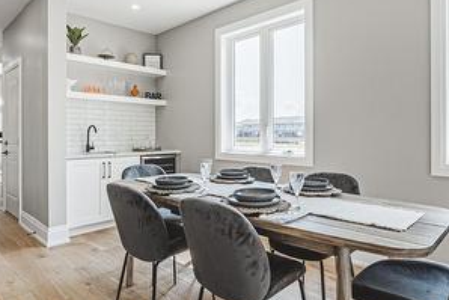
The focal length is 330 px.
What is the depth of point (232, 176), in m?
2.512
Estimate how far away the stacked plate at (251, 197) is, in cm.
171.8
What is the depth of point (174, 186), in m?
2.137
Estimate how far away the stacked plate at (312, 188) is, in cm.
200.6
